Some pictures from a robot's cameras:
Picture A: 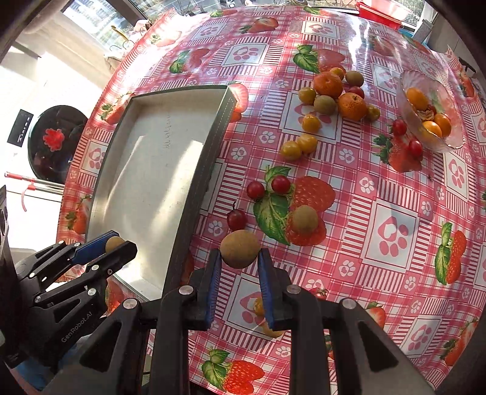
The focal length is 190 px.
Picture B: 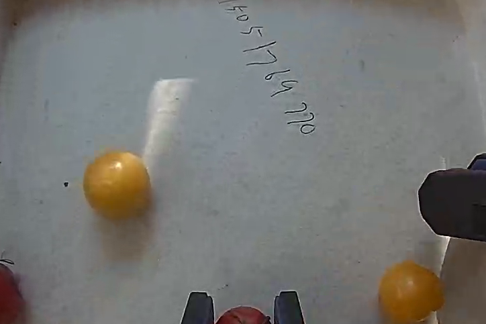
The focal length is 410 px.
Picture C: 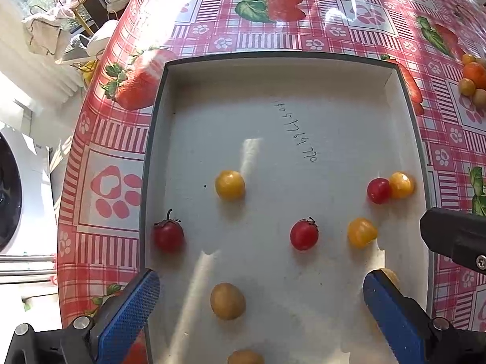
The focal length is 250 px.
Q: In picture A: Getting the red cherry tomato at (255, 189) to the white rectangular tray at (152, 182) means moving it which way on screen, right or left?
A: left
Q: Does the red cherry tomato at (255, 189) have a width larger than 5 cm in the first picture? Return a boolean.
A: false
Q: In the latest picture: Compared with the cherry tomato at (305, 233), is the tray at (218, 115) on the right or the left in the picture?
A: left
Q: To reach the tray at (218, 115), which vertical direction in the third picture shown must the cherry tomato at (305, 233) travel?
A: up
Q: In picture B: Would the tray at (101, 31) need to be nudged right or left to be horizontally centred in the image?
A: right
